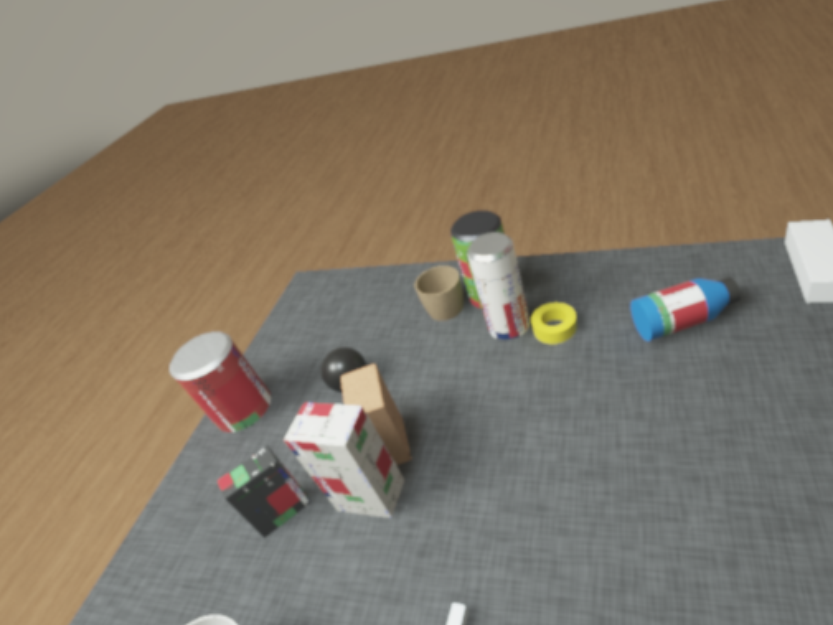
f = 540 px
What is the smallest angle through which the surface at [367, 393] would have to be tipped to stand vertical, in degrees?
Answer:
About 90°.
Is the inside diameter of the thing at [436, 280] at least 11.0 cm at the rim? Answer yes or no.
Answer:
No.
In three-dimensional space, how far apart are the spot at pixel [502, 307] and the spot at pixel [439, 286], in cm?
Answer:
About 14.9 cm.
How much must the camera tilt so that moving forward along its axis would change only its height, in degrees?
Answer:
About 51°.
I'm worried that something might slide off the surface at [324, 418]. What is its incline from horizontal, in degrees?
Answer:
About 0°.
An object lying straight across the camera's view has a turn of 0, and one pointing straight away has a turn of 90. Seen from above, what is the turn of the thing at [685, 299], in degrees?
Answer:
About 9°.
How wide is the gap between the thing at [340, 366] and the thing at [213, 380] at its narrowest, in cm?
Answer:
About 8.0 cm.
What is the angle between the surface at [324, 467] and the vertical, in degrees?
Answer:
About 0°.
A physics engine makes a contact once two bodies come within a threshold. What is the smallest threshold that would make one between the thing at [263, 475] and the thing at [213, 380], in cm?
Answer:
About 12.8 cm.
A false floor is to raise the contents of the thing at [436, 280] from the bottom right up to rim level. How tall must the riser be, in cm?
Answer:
About 4.9 cm.
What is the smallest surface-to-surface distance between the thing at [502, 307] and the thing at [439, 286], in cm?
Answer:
About 4.7 cm.
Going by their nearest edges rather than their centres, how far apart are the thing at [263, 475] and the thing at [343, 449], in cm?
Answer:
About 3.5 cm.
